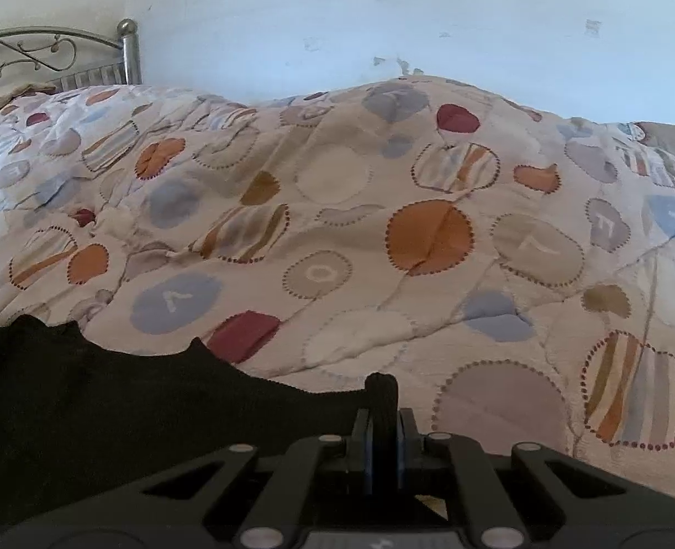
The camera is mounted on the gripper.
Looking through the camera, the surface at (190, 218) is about 35.6 cm away.
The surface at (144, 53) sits 143.8 cm from the camera.
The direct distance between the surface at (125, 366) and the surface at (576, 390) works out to 25.2 cm.
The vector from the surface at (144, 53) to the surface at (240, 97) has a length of 58.2 cm.
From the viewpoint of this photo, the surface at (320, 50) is 116.4 cm away.
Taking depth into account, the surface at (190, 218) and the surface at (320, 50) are 104.6 cm apart.
